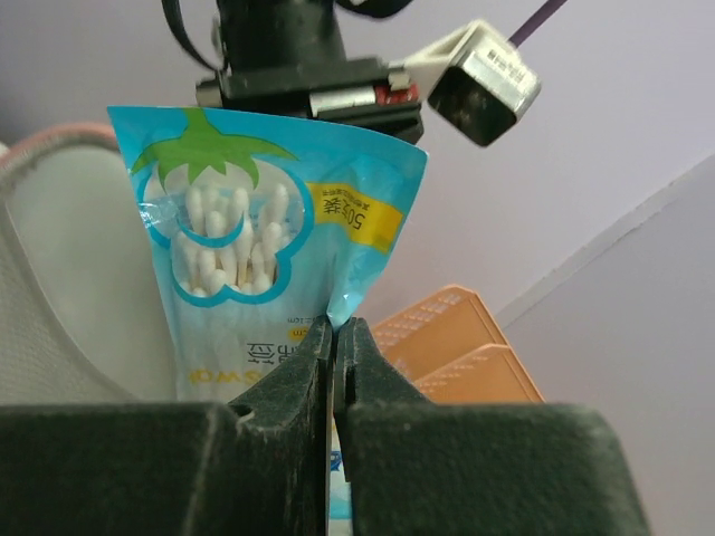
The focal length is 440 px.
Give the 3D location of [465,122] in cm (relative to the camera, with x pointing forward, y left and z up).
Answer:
(22.7, -5.5, 7.6)

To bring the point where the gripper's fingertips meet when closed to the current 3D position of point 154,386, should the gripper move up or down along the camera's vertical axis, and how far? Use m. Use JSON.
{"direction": "down", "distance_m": 0.038}

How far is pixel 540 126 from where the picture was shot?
569 millimetres

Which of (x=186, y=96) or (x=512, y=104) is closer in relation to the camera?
(x=512, y=104)

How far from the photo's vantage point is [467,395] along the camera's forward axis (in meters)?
0.54

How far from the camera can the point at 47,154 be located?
187 mm

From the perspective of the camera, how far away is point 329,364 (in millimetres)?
102

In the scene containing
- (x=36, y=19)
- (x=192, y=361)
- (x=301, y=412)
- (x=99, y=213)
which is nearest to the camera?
(x=301, y=412)

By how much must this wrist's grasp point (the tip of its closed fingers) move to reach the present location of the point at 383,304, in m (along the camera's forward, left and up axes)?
(0.568, -0.046, -0.037)

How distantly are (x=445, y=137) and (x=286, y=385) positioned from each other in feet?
1.76

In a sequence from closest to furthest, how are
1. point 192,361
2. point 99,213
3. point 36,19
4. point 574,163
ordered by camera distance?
point 192,361, point 99,213, point 36,19, point 574,163

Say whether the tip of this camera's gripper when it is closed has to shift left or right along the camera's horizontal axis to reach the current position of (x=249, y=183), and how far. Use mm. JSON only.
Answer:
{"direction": "left", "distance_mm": 26}

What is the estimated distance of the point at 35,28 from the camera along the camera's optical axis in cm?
47.0

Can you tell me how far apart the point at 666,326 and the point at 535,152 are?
0.27 meters

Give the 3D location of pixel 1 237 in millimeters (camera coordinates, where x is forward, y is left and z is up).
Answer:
(186, 153, 14)

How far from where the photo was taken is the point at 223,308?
0.464ft

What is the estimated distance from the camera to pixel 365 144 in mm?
118

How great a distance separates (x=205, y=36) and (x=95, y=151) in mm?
363

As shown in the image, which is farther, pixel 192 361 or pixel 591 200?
pixel 591 200

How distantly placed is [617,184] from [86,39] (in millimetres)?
699

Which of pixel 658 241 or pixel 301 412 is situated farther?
pixel 658 241

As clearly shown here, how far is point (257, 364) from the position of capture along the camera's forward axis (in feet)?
0.48

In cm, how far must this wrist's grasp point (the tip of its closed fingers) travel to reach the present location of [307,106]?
9.6

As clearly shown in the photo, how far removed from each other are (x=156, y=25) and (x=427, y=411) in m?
0.57

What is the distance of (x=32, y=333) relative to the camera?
0.20 m

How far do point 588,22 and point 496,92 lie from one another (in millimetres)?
420

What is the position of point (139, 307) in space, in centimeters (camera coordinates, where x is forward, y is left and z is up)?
(20.6, 10.4, -1.8)
